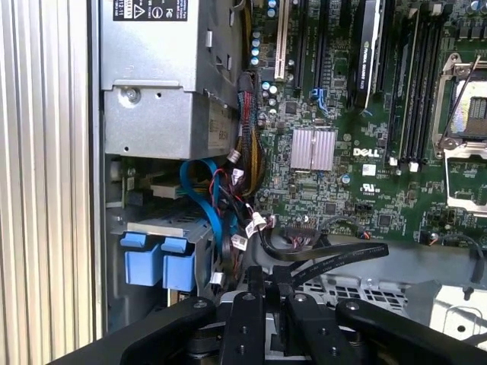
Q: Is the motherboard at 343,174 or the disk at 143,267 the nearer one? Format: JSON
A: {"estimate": "disk"}
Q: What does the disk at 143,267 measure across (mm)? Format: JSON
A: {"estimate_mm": 27}
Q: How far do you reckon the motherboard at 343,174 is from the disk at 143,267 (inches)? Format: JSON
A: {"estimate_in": 8.6}
